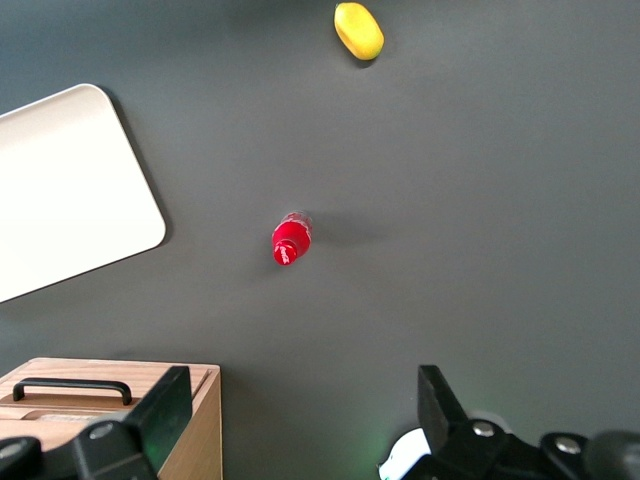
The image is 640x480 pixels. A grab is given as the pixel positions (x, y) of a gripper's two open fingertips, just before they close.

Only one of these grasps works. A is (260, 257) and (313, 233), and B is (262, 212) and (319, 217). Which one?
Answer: A

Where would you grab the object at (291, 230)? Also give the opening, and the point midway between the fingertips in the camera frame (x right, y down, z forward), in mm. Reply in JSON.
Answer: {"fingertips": [[282, 220], [297, 273]], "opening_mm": 72, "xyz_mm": [-43, 8, 486]}

